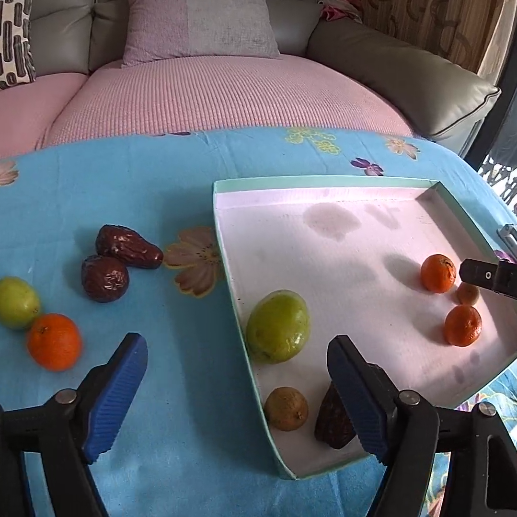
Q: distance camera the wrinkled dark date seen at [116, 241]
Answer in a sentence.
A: The depth of the wrinkled dark date seen at [116, 241] is 208 millimetres.
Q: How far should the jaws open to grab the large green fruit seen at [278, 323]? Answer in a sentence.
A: The estimated width of the large green fruit seen at [278, 323] is 38 millimetres.
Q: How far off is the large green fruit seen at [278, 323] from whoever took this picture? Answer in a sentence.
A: From the viewpoint of this photo, the large green fruit seen at [278, 323] is 164 millimetres away.
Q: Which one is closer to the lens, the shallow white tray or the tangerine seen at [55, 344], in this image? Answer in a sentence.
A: In this photo, of the shallow white tray and the tangerine seen at [55, 344], the one closer to the camera is the tangerine.
